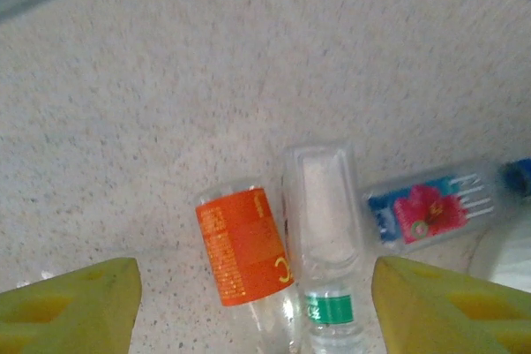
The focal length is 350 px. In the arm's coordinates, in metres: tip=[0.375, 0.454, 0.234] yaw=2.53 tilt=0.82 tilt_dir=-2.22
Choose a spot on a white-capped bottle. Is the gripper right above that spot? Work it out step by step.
White-capped bottle: pixel (258, 292)
Spot straight below the gripper: (247, 275)
Gap right in the image ≈ 0.007 m
Gap up in the image ≈ -0.011 m
Image right, in the arm's axes = (cos(yaw), sin(yaw)) = (cos(2.53), sin(2.53)) = (-0.819, 0.574)
Image up, in the arm's axes = (-sin(yaw), cos(yaw)) = (-0.574, -0.819)
Move = gap right × image right + gap up × image up = 0.007 × (-0.819, 0.574) + (-0.011) × (-0.574, -0.819) = (0.001, 0.013) m
New position = tip + move = (0.375, 0.454) + (0.001, 0.013) = (0.376, 0.467) m
Length of the move = √(0.001² + 0.013²) = 0.013 m
Lined up (within 0.02 m)? 0.013 < 0.02, so yes
